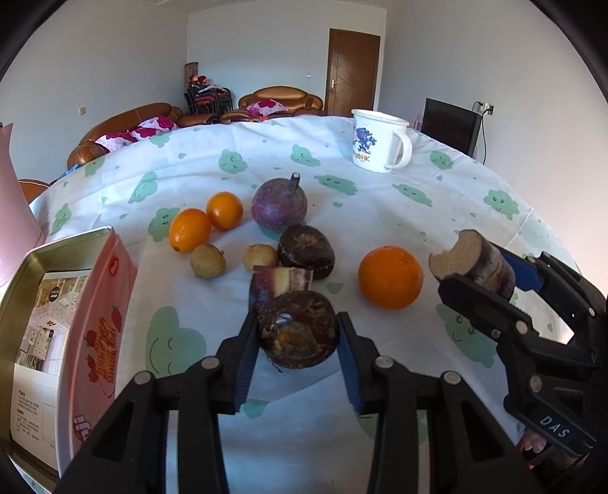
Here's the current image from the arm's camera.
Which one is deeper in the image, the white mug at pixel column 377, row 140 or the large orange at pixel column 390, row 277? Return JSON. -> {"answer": "white mug"}
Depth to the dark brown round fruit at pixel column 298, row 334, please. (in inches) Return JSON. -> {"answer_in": 3.8}
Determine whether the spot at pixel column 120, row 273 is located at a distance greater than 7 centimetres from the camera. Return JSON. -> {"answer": true}
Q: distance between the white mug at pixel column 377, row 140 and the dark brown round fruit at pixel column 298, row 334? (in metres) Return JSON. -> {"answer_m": 0.332}
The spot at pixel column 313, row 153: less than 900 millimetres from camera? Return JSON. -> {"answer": true}
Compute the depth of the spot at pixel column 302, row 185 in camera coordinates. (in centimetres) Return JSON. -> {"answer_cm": 29.0}
